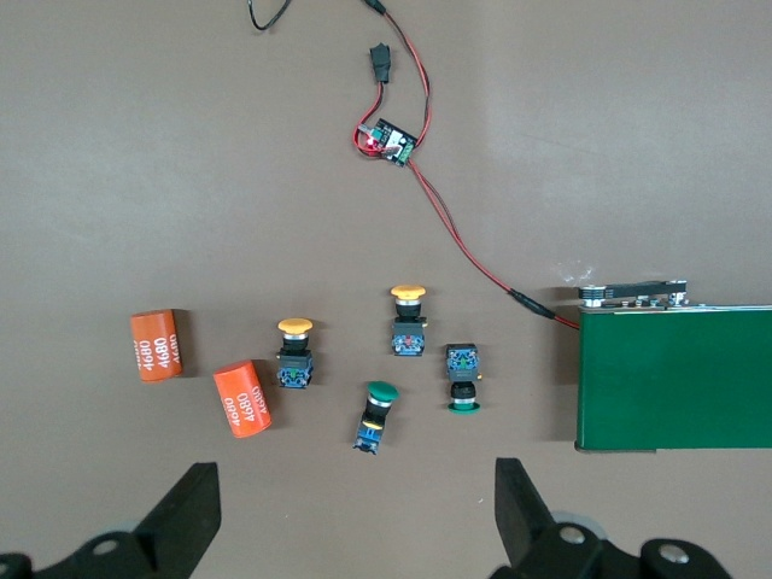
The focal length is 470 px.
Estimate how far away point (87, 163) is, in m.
0.544
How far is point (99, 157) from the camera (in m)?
0.542
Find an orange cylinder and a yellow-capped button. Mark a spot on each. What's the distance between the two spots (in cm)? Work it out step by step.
Orange cylinder: at (157, 349), depth ≈ 53.7 cm
Yellow-capped button: at (293, 326), depth ≈ 53.7 cm
Offset across the image ≈ 16.0 cm
Depth offset = 53.7 - 53.7 = 0.0 cm
Total distance = sqrt(offset across the image^2 + depth offset^2) = sqrt(16.0^2 + 0.0^2) = 16.0 cm
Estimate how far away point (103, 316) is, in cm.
57.3
